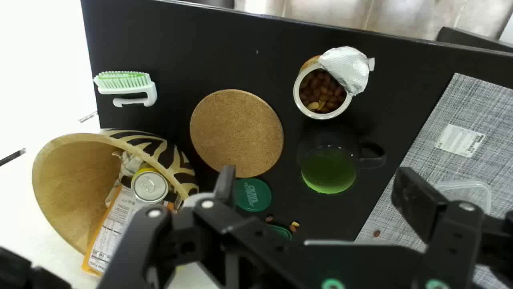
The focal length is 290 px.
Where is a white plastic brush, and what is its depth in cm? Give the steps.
Position in the image: (116, 82)
Endpoints: (97, 89), (155, 89)
Size in the image = 155 - 97 = 58 px
Real size ≈ 10.4 cm
Distance from the camera = focal length * real size / size in the image = 290 * 10.4 / 58 = 52.0 cm
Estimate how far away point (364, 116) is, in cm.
49.1
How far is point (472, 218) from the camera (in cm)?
10.8
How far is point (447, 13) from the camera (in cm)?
101.0
